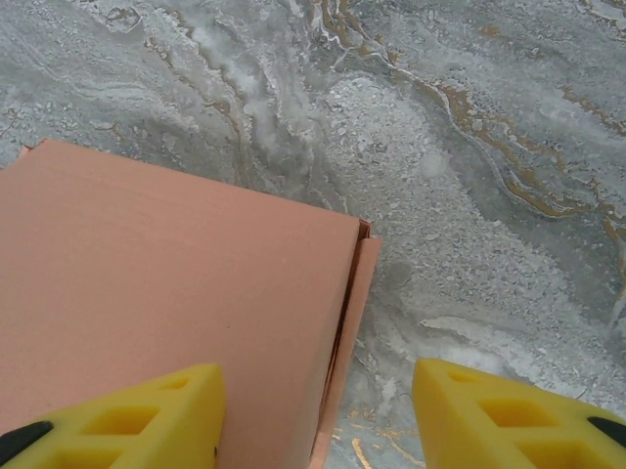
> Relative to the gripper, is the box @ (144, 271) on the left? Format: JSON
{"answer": true}
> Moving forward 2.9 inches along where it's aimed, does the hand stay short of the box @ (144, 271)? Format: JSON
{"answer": false}
